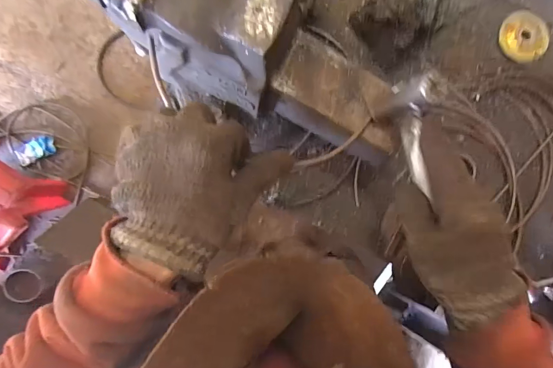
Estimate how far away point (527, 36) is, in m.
0.504
